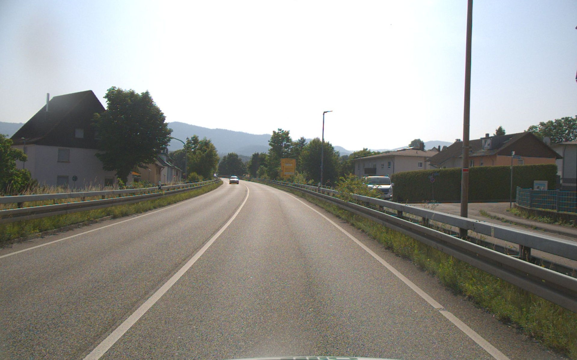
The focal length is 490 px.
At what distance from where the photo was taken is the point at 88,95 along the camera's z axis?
190 feet

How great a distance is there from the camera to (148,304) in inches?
227

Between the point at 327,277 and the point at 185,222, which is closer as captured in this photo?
the point at 327,277

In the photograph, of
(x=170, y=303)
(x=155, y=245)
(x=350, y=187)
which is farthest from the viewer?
(x=350, y=187)

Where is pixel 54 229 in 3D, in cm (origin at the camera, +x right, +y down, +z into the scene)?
(-637, 135, 1295)

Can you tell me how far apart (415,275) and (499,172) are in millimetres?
37782

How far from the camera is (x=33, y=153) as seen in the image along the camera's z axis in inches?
2085

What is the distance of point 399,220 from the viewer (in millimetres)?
10555

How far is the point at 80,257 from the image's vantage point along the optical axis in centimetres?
922

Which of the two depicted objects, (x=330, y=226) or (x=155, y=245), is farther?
(x=330, y=226)

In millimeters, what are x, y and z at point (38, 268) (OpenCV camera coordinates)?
(-4281, 1461, 8169)

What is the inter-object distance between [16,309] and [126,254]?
3916 millimetres

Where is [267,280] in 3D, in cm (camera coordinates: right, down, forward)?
(-37, 146, 713)

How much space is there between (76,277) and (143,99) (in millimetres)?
52332

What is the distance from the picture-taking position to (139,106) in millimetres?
56488

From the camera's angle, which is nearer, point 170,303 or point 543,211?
point 170,303

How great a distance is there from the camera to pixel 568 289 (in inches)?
182

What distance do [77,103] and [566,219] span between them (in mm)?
53180

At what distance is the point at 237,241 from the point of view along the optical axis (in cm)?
1156

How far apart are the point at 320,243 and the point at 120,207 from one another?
36.0 feet

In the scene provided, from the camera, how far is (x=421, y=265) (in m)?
8.54

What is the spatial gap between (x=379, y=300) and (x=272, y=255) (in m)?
3.51

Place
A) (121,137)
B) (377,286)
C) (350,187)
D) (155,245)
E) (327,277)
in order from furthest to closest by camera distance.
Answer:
(121,137)
(350,187)
(155,245)
(327,277)
(377,286)
